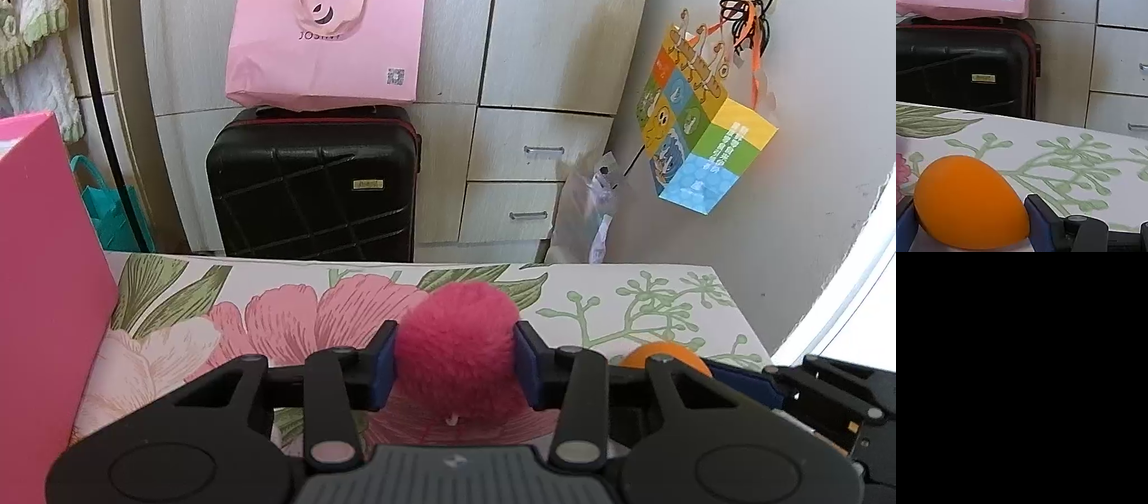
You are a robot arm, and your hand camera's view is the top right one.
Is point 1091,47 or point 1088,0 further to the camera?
point 1091,47

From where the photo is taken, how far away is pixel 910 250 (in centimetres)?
15.2

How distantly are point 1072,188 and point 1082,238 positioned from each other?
109 millimetres

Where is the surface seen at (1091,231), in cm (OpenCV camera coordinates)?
(1.9, 2.8, 9.1)

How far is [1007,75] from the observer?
2.248 ft

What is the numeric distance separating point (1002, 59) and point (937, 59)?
0.130 m

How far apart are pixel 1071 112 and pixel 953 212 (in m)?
0.884

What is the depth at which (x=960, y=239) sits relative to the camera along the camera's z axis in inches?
5.25

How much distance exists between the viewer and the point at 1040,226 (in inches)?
4.63

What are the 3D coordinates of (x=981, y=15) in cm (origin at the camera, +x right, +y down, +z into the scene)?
(-7.8, -22.5, 69.4)

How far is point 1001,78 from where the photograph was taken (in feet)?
2.253

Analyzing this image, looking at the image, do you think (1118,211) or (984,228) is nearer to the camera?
(984,228)

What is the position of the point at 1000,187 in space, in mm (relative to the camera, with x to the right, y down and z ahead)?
(-8, 24, 134)

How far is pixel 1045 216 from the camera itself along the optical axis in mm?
117

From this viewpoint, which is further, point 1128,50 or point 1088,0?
point 1128,50

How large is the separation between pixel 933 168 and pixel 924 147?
0.270 feet

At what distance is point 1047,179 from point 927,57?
552 millimetres

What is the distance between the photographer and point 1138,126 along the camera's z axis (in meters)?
0.992

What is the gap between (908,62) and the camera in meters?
0.697

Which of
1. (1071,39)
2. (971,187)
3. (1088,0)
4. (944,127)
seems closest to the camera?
(971,187)

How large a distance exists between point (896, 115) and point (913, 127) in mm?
22

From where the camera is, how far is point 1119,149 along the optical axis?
0.226 m

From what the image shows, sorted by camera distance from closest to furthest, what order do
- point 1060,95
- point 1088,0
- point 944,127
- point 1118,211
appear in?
point 1118,211 → point 944,127 → point 1088,0 → point 1060,95
